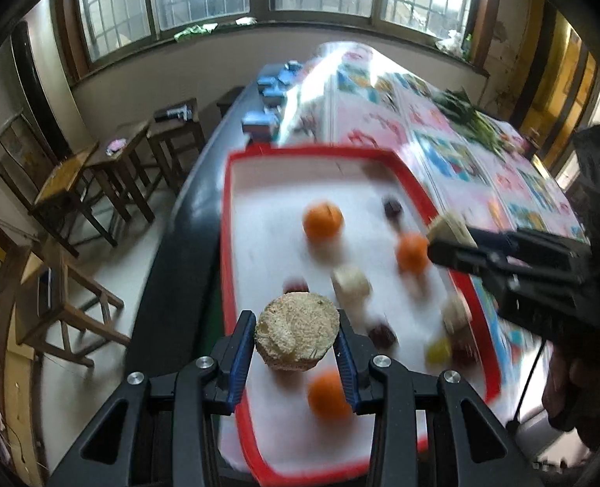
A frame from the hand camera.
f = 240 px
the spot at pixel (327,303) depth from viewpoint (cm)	10.6
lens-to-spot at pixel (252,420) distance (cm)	13.5
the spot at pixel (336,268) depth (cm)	20.7
